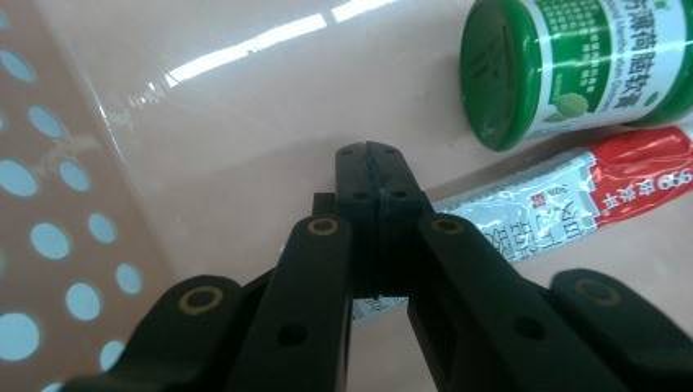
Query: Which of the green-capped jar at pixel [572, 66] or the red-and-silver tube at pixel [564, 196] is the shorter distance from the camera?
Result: the green-capped jar
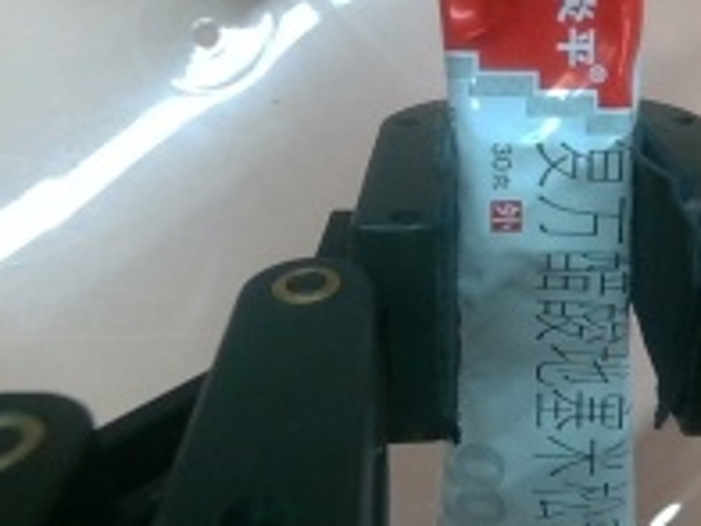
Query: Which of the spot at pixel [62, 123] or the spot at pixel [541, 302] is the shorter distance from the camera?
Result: the spot at pixel [541, 302]
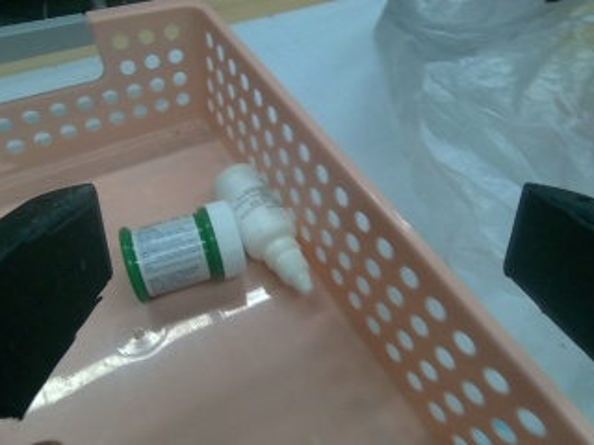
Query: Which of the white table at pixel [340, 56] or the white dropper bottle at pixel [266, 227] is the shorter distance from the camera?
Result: the white dropper bottle
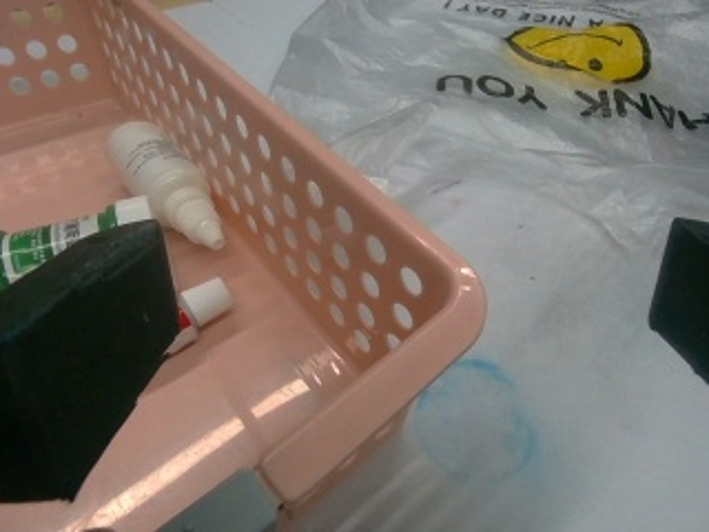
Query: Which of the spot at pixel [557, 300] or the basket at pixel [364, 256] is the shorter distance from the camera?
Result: the basket at pixel [364, 256]
